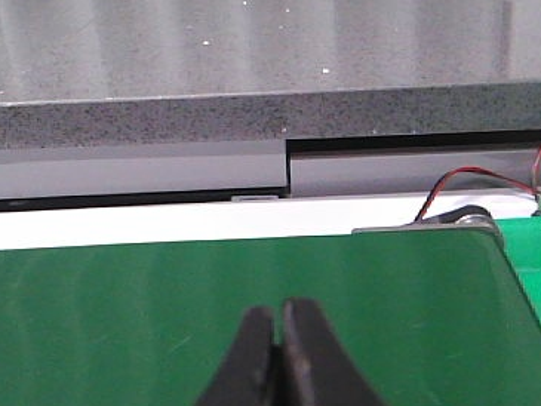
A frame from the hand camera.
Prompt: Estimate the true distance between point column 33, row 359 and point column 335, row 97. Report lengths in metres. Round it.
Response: ~0.30 m

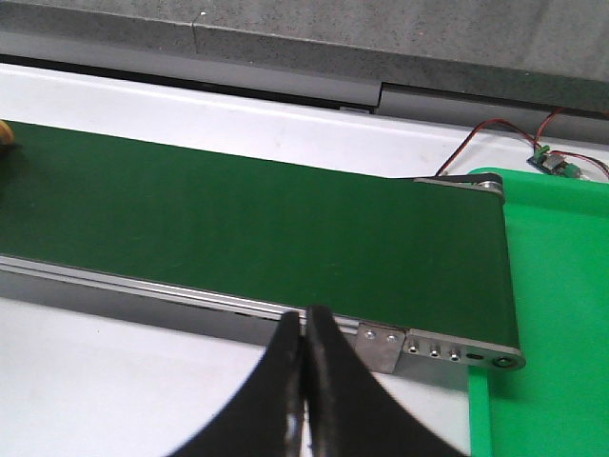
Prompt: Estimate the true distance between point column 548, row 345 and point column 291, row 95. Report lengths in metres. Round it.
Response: ~0.40 m

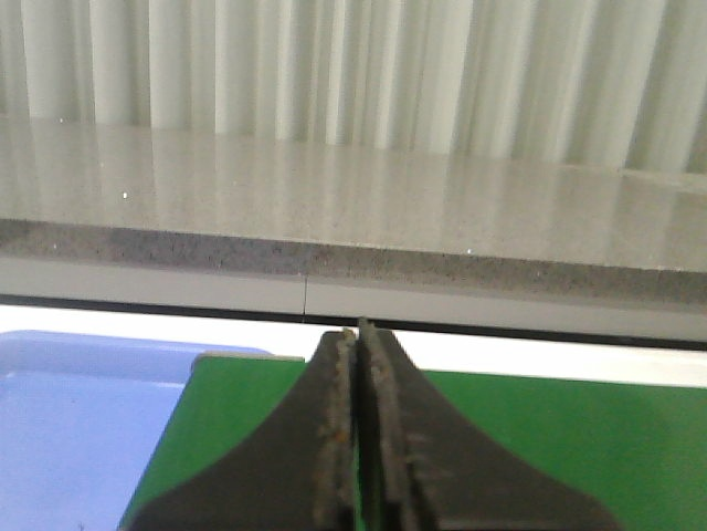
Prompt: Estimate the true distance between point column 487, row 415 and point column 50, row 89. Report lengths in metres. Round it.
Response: ~1.06 m

